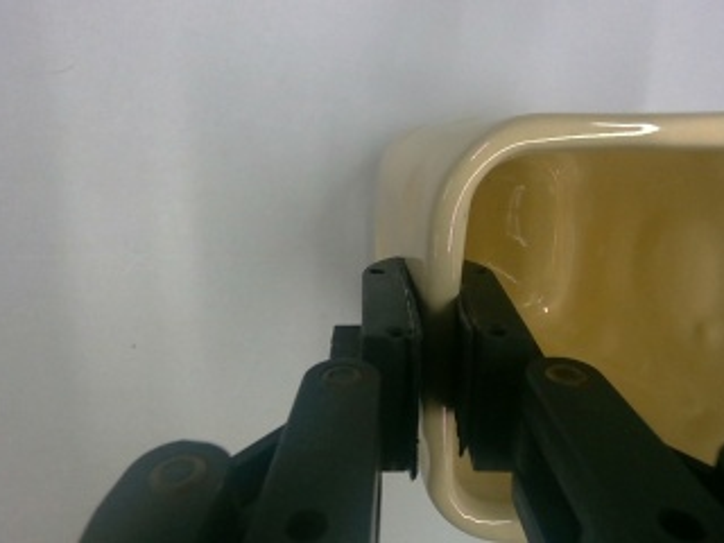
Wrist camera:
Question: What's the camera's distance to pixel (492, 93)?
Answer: Somewhere near 0.191 m.

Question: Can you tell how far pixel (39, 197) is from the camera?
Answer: Its depth is about 0.165 m.

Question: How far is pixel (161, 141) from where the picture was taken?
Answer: 0.169 m, roughly.

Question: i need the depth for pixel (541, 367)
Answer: Pixel (541, 367) sits about 0.070 m away.

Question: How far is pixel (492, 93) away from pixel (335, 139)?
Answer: roughly 0.065 m

